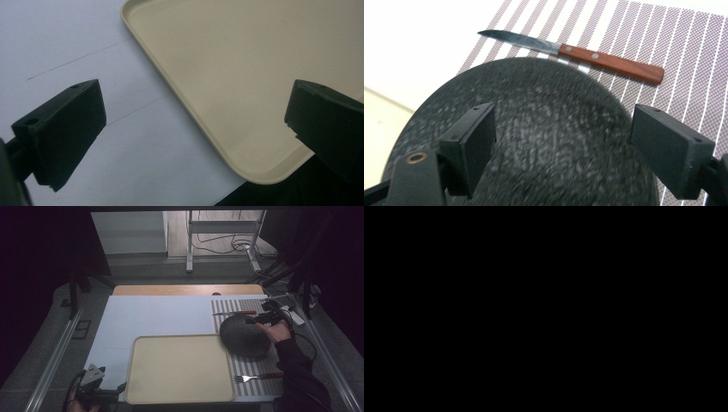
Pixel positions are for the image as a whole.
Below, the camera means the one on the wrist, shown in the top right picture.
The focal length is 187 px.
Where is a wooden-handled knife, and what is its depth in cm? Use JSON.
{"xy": [579, 53], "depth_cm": 18.4}
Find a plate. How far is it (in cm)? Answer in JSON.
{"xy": [536, 141], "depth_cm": 15.6}
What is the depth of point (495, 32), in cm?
22.3
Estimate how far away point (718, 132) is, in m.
0.15
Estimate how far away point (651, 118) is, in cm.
8.2
